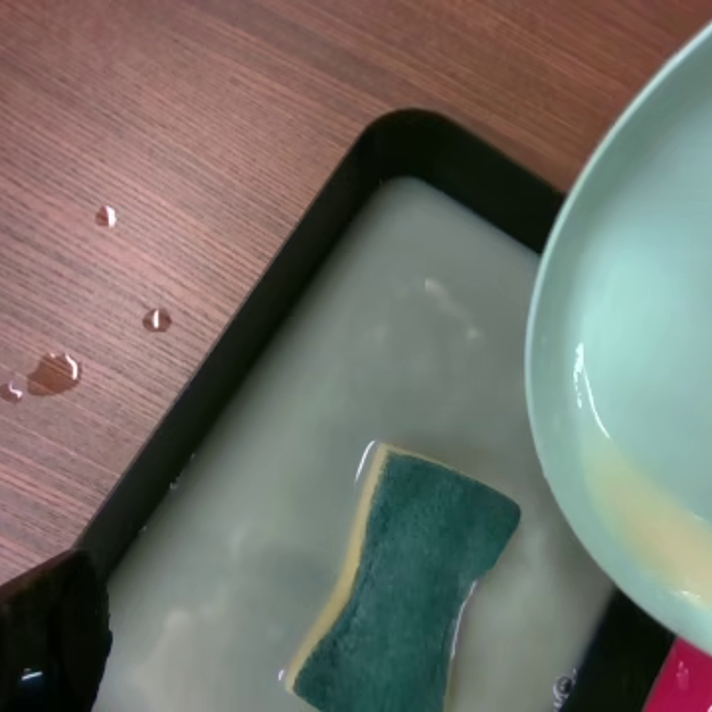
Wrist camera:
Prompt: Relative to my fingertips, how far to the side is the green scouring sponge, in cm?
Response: 0.4 right

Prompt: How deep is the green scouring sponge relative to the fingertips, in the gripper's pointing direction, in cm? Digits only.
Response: 10.6

